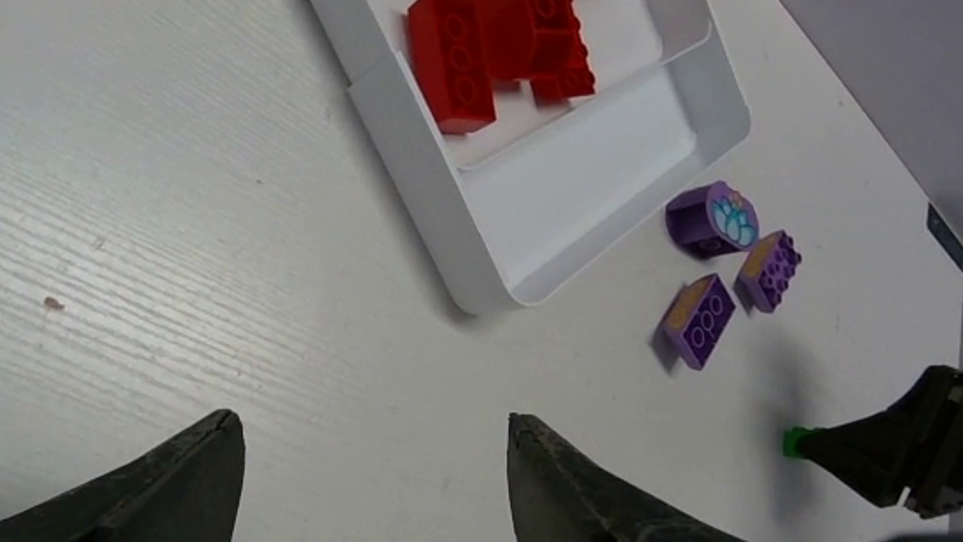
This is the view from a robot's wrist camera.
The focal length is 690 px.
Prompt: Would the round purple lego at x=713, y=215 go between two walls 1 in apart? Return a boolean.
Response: False

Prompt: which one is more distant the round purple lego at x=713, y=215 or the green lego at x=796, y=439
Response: The green lego is the farther one.

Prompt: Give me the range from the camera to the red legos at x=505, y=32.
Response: Depth: 35.6 cm.

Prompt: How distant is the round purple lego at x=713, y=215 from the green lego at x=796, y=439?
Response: It's about 20.7 cm.

